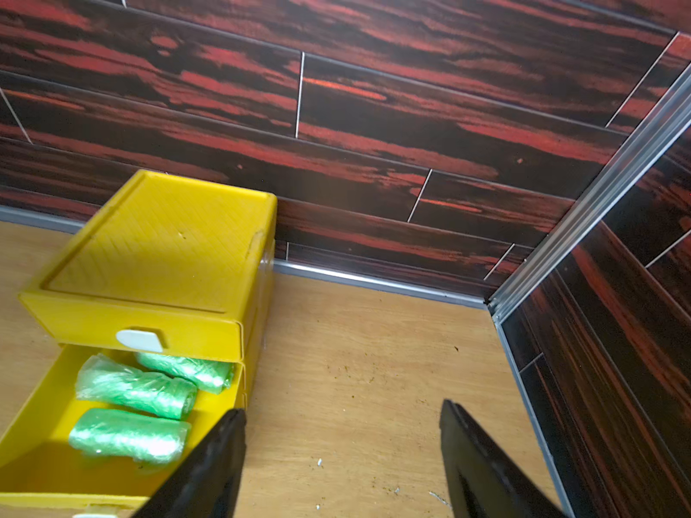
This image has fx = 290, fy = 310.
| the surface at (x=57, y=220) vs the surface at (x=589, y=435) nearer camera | the surface at (x=589, y=435) |
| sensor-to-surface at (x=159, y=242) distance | 0.309 m |
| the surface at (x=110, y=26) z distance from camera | 0.373 m |
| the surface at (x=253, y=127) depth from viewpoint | 0.451 m |
